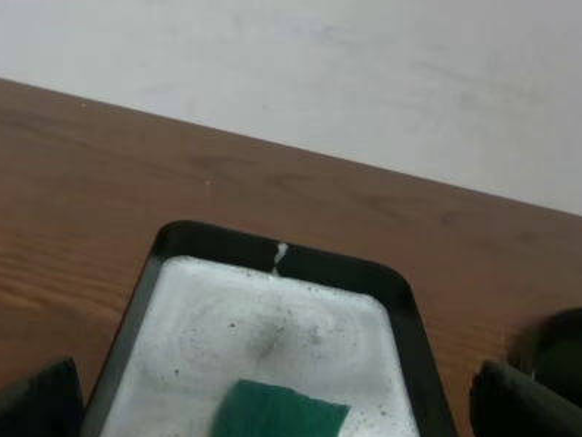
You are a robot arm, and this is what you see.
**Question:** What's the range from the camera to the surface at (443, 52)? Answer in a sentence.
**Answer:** I'd estimate 55.0cm.

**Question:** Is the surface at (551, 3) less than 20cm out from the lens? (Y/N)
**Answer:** N

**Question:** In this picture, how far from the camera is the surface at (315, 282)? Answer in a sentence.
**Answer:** I'd estimate 36.3cm.

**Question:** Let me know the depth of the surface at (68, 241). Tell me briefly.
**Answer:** 34.9cm, roughly.

